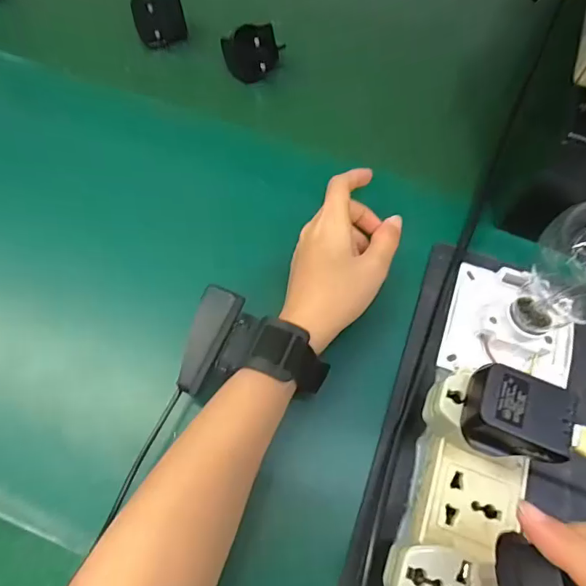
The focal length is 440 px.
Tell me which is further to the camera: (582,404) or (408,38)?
(408,38)

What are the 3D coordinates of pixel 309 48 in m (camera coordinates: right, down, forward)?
(0.018, -0.266, 0.479)

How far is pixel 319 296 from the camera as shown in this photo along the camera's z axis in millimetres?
275

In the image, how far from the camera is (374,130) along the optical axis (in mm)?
486

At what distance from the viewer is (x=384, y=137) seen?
48.3 centimetres

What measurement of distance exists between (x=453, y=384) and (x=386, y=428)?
0.067 metres

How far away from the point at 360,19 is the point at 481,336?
1.192 ft

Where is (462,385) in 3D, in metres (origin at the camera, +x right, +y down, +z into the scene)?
(0.095, 0.052, 0.247)

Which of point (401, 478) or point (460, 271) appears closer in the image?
point (401, 478)

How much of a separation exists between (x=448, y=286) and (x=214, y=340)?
0.599 feet

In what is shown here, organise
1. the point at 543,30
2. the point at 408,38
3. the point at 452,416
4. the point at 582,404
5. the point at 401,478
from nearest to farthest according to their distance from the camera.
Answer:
the point at 452,416
the point at 401,478
the point at 582,404
the point at 543,30
the point at 408,38

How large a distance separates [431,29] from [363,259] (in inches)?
12.29

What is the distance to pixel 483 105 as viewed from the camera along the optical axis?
1.417 feet

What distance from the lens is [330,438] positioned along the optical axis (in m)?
0.319

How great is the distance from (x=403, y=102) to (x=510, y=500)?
39.4cm

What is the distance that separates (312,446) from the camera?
0.315m

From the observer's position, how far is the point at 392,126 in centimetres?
47.9

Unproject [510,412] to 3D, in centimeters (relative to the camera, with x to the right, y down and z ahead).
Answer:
(10.7, 5.9, 21.7)

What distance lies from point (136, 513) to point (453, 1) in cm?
51.6

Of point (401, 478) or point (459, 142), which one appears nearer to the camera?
point (401, 478)

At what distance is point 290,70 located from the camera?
19.03 inches

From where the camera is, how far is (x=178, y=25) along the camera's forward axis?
447 millimetres

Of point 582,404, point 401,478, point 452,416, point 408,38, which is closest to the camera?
point 452,416
